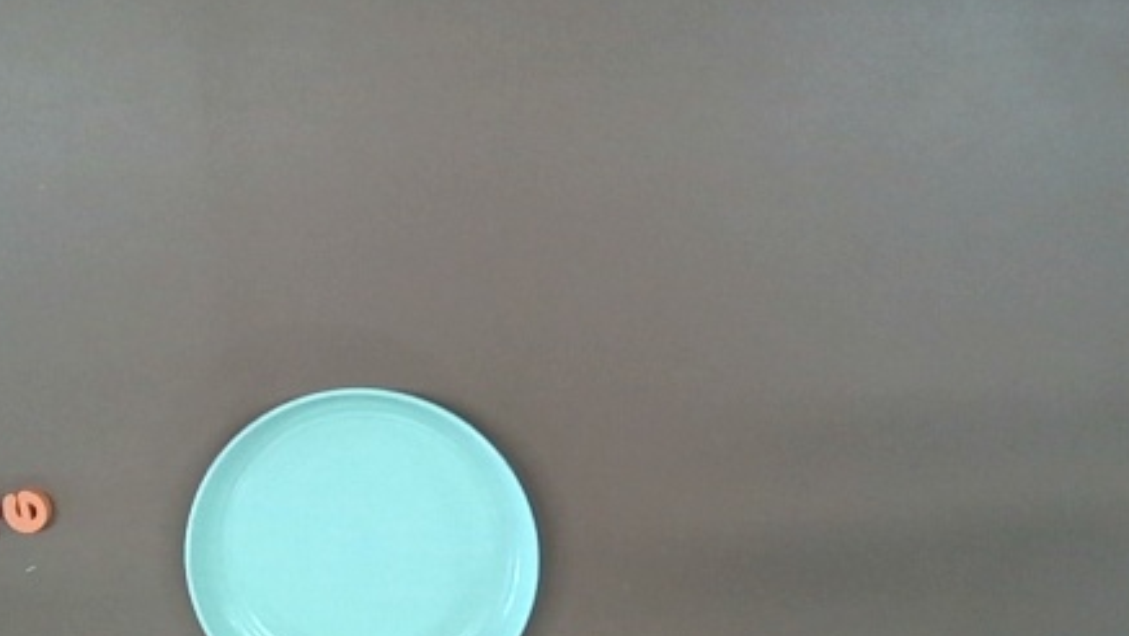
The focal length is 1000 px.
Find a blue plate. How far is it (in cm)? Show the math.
Location: (357, 544)
Edge pixels: (187, 557), (538, 557)
Span in pixels = 538 - 187 = 351 px
True span ≈ 19.8 cm
Depth = focal length * true span / span in pixels = 1000 * 19.8 / 351 = 56.4 cm
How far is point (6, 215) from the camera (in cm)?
55.7
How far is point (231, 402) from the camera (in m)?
0.57
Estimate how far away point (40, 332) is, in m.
0.57
